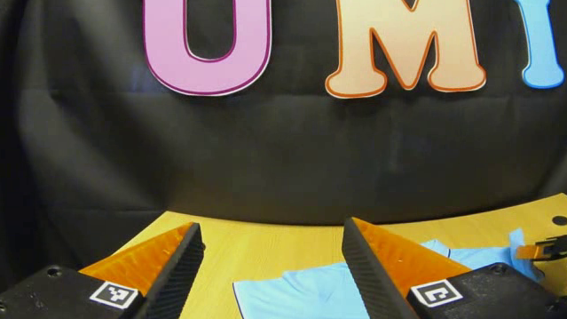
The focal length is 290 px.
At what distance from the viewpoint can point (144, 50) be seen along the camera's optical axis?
1.581 ft

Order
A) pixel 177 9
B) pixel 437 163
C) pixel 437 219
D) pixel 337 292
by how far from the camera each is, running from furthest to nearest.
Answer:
pixel 437 219 > pixel 437 163 > pixel 177 9 > pixel 337 292

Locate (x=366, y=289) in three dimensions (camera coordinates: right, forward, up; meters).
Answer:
(0.035, 0.109, -0.066)

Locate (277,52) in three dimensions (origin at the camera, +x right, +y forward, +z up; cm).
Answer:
(-1.0, 46.7, 21.2)

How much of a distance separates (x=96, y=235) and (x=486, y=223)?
94.2cm

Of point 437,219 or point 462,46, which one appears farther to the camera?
point 437,219

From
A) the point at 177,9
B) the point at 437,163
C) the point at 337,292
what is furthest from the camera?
the point at 437,163

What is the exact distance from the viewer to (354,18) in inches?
17.14

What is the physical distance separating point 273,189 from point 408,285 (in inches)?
18.97

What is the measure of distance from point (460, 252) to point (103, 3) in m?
0.96

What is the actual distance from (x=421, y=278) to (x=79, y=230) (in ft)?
2.69

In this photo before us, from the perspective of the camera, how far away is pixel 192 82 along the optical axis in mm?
491

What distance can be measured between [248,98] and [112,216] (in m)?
0.48

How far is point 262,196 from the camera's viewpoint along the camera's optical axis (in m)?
0.57

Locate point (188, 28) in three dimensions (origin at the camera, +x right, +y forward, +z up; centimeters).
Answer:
(-18.4, 46.5, 27.6)

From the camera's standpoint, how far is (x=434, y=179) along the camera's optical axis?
1.746 ft

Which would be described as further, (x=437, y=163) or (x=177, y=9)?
(x=437, y=163)

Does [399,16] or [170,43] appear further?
[170,43]

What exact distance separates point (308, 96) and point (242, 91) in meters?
0.12

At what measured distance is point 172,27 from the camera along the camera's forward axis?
461 millimetres

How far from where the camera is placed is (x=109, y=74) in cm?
50.2

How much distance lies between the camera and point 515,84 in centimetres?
44.0

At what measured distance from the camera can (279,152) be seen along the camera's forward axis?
20.94 inches
